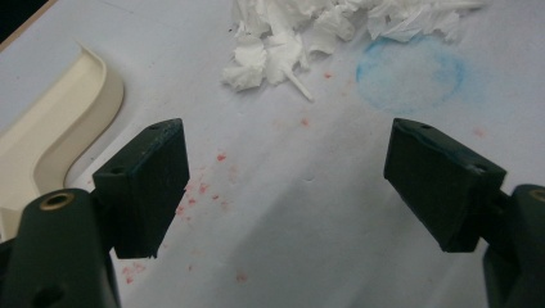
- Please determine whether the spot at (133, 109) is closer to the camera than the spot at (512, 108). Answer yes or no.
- no
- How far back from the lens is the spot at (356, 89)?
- 135mm
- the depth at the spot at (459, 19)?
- 133mm
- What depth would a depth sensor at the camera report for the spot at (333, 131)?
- 129mm
